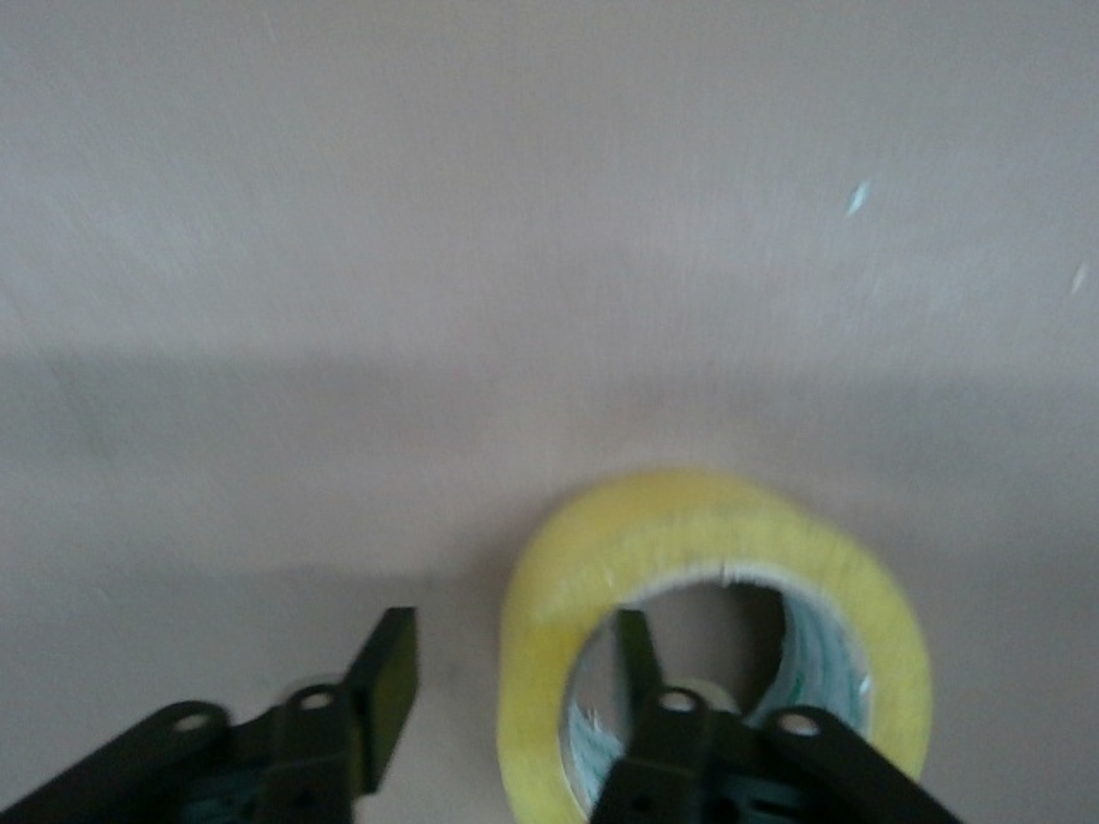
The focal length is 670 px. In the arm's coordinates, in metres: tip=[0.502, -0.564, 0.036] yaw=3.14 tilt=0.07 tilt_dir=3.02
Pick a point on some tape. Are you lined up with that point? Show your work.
Tape: pixel (649, 533)
Spot straight below the gripper: (513, 670)
Offset right in the picture ≈ 0.033 m
Offset up in the picture ≈ 0.036 m
Picture right, in the arm's axes = (cos(yaw), sin(yaw)) = (cos(3.14), sin(3.14)) = (-1.000, 0.002)
Picture up, in the arm's axes = (-sin(yaw), cos(yaw)) = (-0.002, -1.000)
Move = offset right × picture right + offset up × picture up = 0.033 × (-1.000, 0.002) + 0.036 × (-0.002, -1.000) = (-0.033, -0.036) m
Goal = tip + move = (0.502, -0.564) + (-0.033, -0.036) = (0.469, -0.600) m
Length of the move = √((-0.033)² + (-0.036)²) = 0.049 m
Lined up (within 0.02 m)? 0.049 ≥ 0.02, so no
